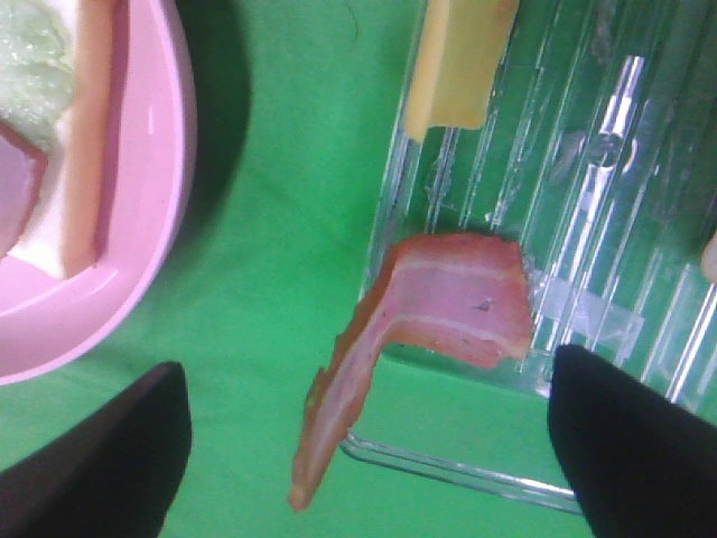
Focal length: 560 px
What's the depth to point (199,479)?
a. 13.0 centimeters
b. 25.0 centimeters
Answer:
b. 25.0 centimeters
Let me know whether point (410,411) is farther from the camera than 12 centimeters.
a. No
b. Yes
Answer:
b. Yes
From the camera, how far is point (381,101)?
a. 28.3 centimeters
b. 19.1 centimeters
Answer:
b. 19.1 centimeters
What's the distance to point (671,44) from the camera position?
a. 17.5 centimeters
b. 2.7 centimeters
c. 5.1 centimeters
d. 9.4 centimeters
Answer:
a. 17.5 centimeters
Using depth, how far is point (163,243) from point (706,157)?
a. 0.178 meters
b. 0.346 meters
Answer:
a. 0.178 meters
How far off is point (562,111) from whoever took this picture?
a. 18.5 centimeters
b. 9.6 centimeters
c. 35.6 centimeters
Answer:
a. 18.5 centimeters
